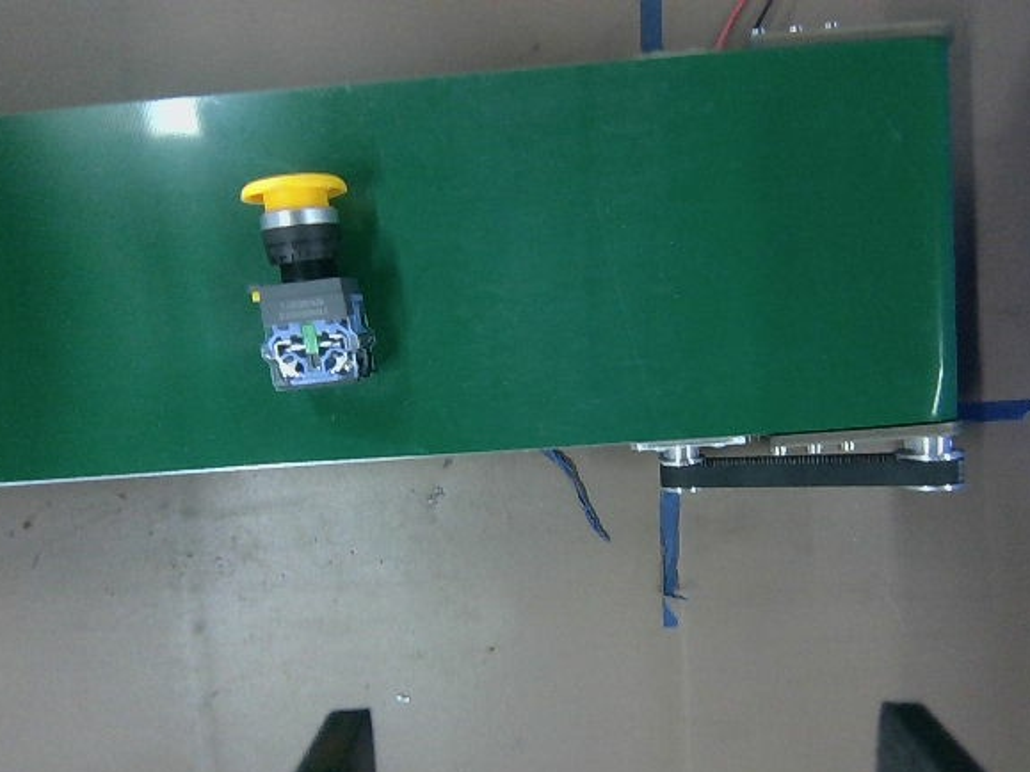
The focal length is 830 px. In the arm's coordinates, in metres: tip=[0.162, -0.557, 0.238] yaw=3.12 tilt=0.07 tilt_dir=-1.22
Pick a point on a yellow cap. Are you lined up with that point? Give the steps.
Yellow cap: pixel (297, 191)
Spot straight below the gripper: (600, 519)
Gap right in the picture: about -0.112 m
Gap up in the picture: about 0.143 m
Picture right, in the arm's axes = (cos(yaw), sin(yaw)) = (cos(3.12), sin(3.12)) = (-1.000, 0.022)
Picture up, in the arm's axes = (-sin(yaw), cos(yaw)) = (-0.022, -1.000)
Move = gap right * picture right + gap up * picture up = -0.112 * (-1.000, 0.022) + 0.143 * (-0.022, -1.000) = (0.109, -0.145) m
Target = tip + move = (0.162, -0.557) + (0.109, -0.145) = (0.271, -0.702) m
Length of the move = sqrt(0.109^2 + (-0.145)^2) = 0.181 m
Lined up (within 0.02 m)? 0.181 >= 0.02, so no
